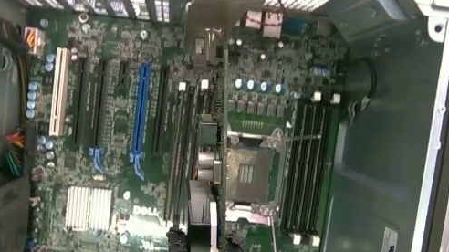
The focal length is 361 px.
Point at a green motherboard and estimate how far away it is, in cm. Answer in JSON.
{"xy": [105, 211], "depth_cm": 36.6}
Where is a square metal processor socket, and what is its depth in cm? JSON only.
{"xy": [249, 169], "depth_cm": 37.4}
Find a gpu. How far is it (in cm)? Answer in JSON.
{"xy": [204, 220], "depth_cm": 13.2}
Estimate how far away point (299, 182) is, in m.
0.377
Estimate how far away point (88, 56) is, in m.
0.360
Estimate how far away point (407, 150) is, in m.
0.253
